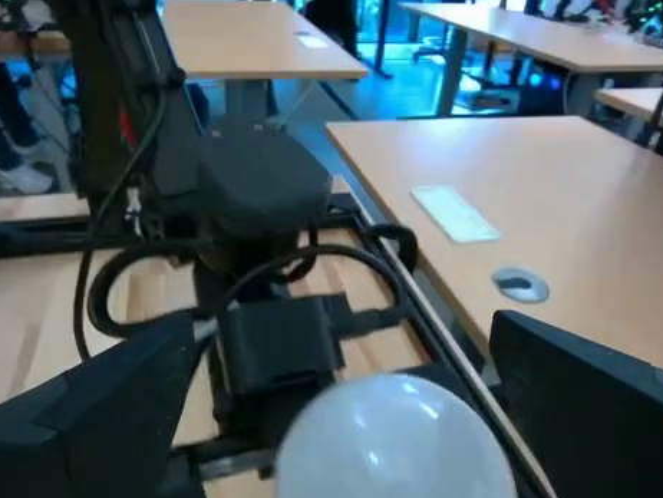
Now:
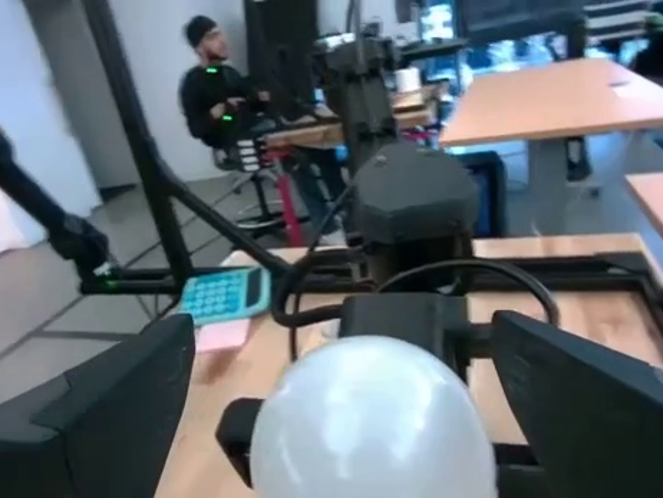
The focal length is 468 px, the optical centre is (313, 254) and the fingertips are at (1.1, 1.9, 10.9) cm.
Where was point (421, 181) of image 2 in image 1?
[279, 169]
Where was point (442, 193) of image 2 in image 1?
[304, 184]
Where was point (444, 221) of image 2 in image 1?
[308, 214]
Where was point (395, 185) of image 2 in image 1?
[251, 172]
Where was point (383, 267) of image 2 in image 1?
[223, 254]
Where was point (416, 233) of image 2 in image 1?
[283, 227]
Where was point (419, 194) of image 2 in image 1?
[282, 185]
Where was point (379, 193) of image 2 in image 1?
[236, 180]
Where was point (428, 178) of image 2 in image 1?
[284, 166]
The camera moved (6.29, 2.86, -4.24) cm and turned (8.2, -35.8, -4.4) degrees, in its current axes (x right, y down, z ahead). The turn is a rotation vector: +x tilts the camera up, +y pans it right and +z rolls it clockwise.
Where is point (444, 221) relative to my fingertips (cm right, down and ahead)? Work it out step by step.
Match in image 1: (308, 214)
Lens distortion: small
With the camera's turn undone = (308, 214) rotated by (-8.2, 35.8, 4.4) degrees = (644, 295)
Parallax in x = 644 − 444 = 200 px
Pixels from centre = 644 − 313 = 331 px
Depth = (focal length × move right − pixels from centre × move ahead) ÷ parallax = (468 × 6.29 − 331 × (-4.24)) ÷ 200 = (2943.72 − (-1403.44)) ÷ 200 = 4347.16 ÷ 200 = 21.7 cm
Right of the camera = (x − centre x) × depth ÷ focal length = (444 − 313) × 21.7 ÷ 468 = 6.1 cm
Down from the camera = (y − centre y) × depth ÷ focal length = (221 − 254) × 21.7 ÷ 468 = -1.5 cm
From the fingertips = (right, down, depth) − fingertips = (6.1, -1.5, 21.7) − (1.1, 1.9, 10.9) = (5.0, -3.4, 10.8) cm
Is that point where the fingertips would close? no
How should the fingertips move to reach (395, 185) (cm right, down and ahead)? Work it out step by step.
Match in image 1: (251, 172)
Lens distortion: small
With the camera's turn undone = (251, 172) rotated by (-8.2, 35.8, 4.4) degrees = (568, 243)
Parallax in x = 568 − 395 = 173 px
Pixels from centre = 568 − 313 = 255 px
Depth = (focal length × move right − pixels from centre × move ahead) ÷ parallax = (468 × 6.29 − 255 × (-4.24)) ÷ 173 = (2943.72 − (-1081.2)) ÷ 173 = 4024.92 ÷ 173 = 23.3 cm
Right of the camera = (x − centre x) × depth ÷ focal length = (395 − 313) × 23.3 ÷ 468 = 4.1 cm
Down from the camera = (y − centre y) × depth ÷ focal length = (185 − 254) × 23.3 ÷ 468 = -3.4 cm
From the fingertips = (right, down, depth) − fingertips = (4.1, -3.4, 23.3) − (1.1, 1.9, 10.9) = (3.0, -5.3, 12.4) cm
Is that point where the fingertips would close? no
